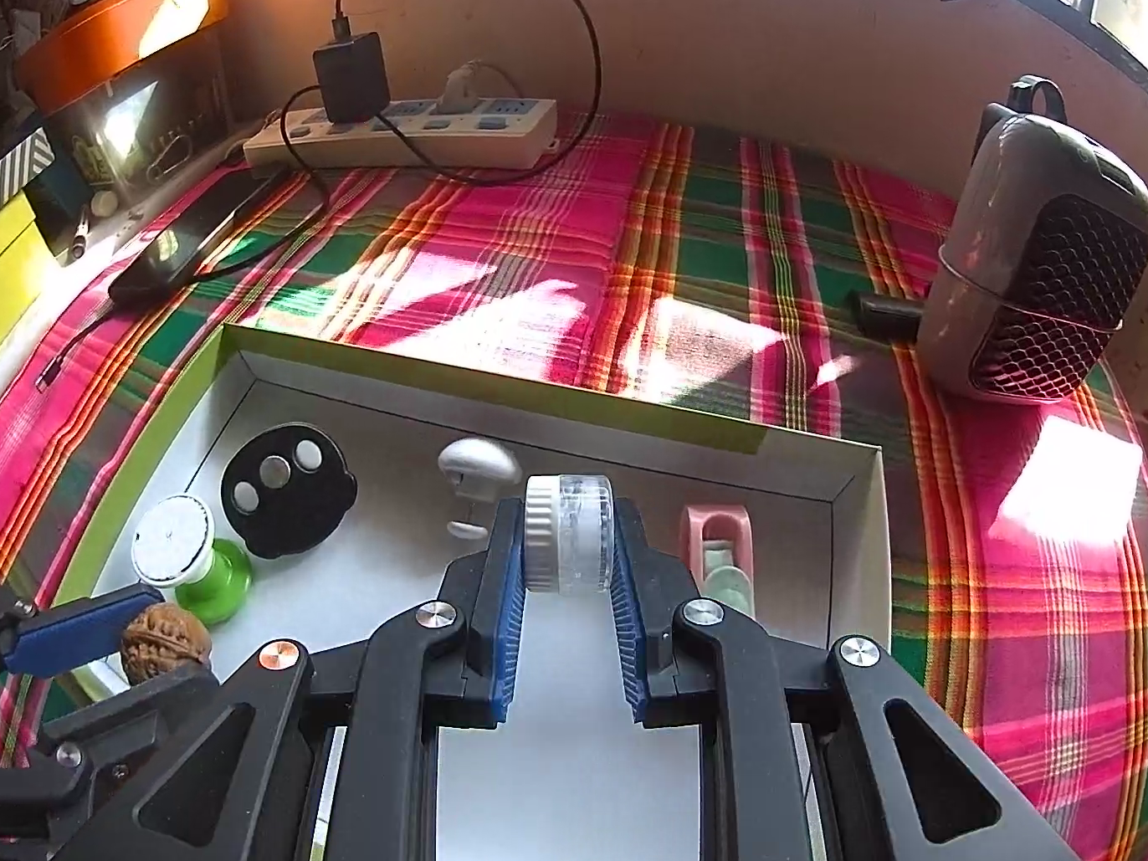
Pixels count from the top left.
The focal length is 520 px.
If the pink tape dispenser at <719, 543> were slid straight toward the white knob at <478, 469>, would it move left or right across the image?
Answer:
left
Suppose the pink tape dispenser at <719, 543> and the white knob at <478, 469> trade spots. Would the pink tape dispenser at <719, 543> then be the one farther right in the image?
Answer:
no
